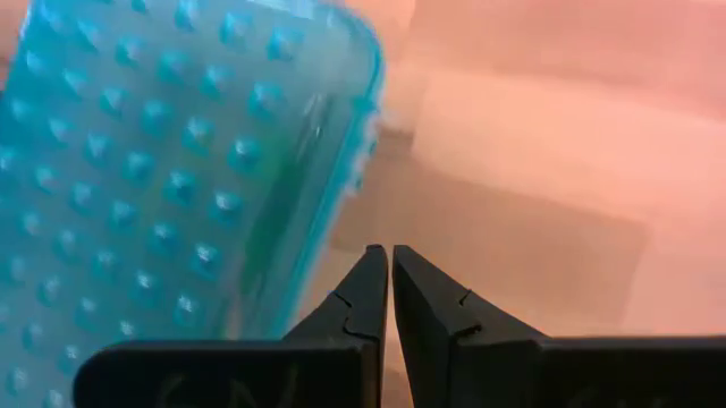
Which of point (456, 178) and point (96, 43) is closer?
point (96, 43)

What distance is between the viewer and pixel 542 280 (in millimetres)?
153

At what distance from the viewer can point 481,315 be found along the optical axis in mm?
65

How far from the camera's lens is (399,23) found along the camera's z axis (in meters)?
0.168

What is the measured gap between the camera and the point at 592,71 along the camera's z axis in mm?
151

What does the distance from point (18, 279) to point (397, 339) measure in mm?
150

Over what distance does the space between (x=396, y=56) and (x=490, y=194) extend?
0.248 ft

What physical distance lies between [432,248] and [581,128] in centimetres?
7.9

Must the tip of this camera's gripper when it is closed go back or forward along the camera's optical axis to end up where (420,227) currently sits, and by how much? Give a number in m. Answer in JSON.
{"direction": "forward", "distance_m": 0.055}

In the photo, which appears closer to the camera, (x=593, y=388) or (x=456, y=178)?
(x=593, y=388)

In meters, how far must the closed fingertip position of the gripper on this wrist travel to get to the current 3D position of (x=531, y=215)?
0.077

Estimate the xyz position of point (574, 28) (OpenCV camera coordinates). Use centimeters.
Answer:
(8.9, -7.4, 15.3)

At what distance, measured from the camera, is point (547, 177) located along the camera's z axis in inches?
6.06

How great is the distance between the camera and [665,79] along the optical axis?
146 millimetres

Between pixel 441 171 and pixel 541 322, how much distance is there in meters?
0.076

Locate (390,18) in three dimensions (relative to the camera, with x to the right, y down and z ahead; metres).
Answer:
(0.013, -0.086, 0.168)

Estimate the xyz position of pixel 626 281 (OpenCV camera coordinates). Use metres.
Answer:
(0.105, 0.031, 0.146)

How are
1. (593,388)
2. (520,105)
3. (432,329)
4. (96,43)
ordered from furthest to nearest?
(520,105) > (96,43) > (432,329) > (593,388)

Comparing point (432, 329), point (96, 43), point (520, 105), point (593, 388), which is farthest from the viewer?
point (520, 105)

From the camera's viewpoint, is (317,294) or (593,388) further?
(317,294)

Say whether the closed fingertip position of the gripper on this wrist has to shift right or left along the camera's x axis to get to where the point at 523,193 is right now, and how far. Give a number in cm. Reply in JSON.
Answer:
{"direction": "right", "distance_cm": 5.7}

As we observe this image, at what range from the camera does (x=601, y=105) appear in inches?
5.92

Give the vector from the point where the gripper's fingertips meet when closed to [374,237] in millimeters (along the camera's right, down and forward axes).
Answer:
(-5, -4, 59)

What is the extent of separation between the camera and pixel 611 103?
0.491ft

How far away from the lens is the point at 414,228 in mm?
165

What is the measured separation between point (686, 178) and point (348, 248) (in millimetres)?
140

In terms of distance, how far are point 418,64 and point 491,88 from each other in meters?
0.034
